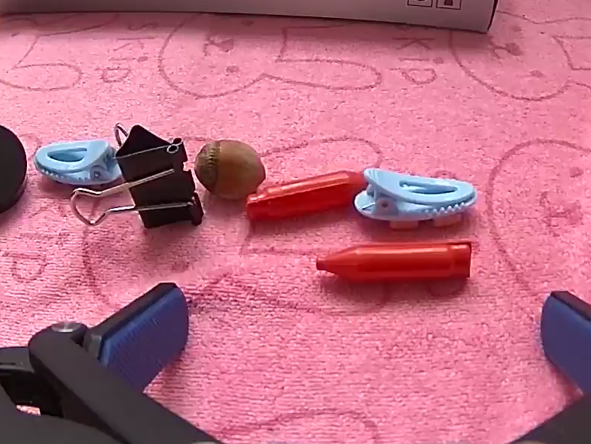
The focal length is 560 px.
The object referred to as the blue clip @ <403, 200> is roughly 4 centimeters long.
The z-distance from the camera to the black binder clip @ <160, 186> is 17 centimeters.
